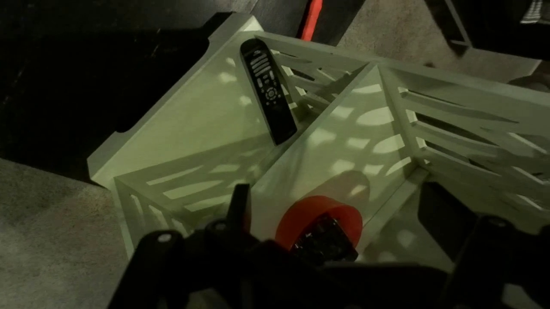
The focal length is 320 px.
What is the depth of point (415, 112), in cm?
40.2
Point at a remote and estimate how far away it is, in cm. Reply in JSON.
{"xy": [268, 92], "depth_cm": 64.0}
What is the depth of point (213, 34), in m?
0.62
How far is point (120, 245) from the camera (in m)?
1.23
